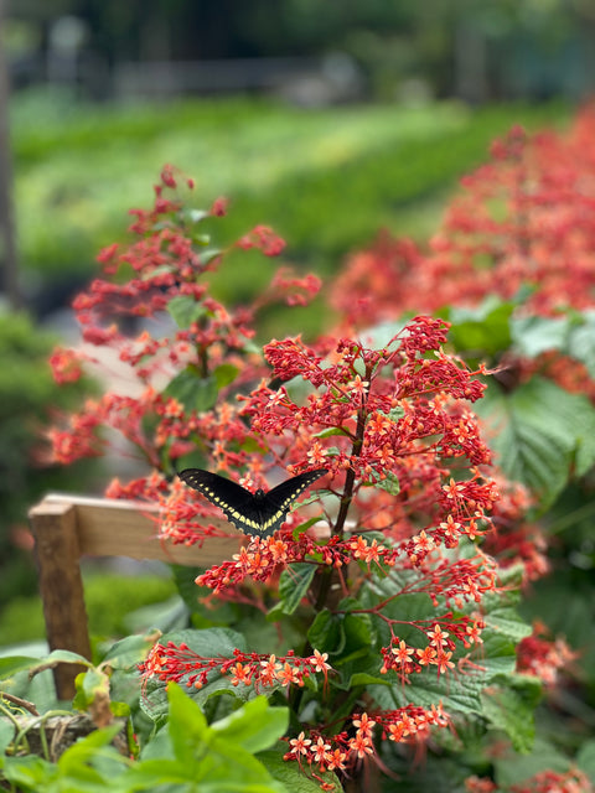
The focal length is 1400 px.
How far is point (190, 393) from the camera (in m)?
0.98
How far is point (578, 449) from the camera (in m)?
1.13
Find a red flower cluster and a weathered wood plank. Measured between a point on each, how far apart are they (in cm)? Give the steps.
Red flower cluster: pixel (228, 667), depth ~ 83.3 cm
Weathered wood plank: pixel (61, 587), depth ~ 98.0 cm
Offset across the image ~ 12.8 cm
Depth offset = 98.0 - 83.3 = 14.7 cm
Straight-line distance = sqrt(offset across the image**2 + depth offset**2) = sqrt(12.8**2 + 14.7**2) = 19.5 cm
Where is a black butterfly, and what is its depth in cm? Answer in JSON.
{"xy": [249, 503], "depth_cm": 82.9}
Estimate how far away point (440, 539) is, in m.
0.82
